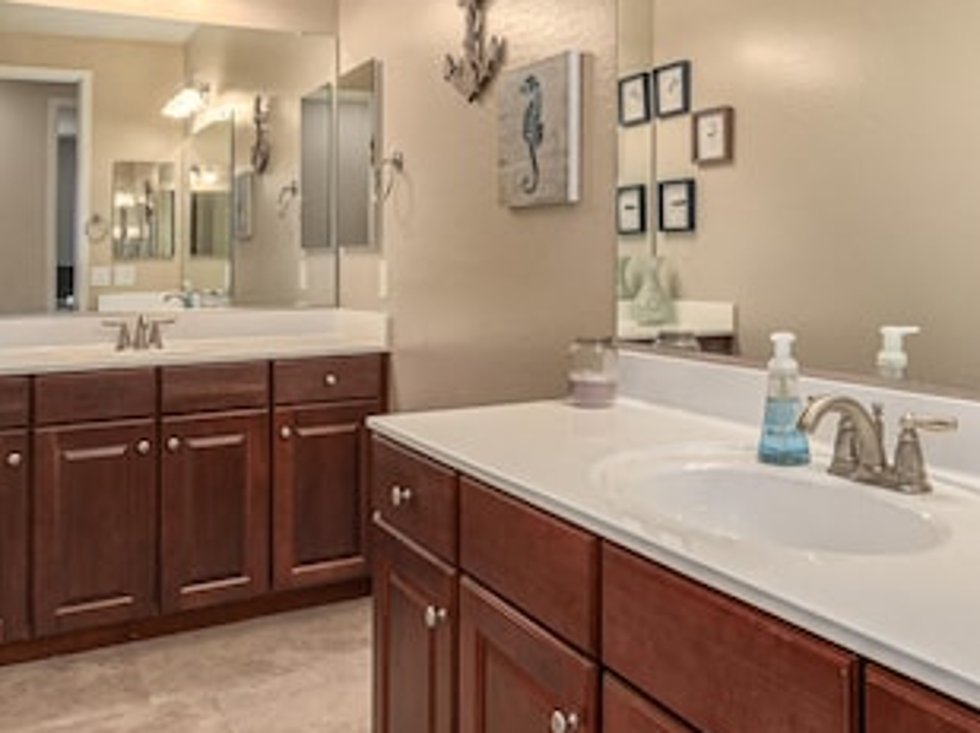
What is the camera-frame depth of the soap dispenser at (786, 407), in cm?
133.1
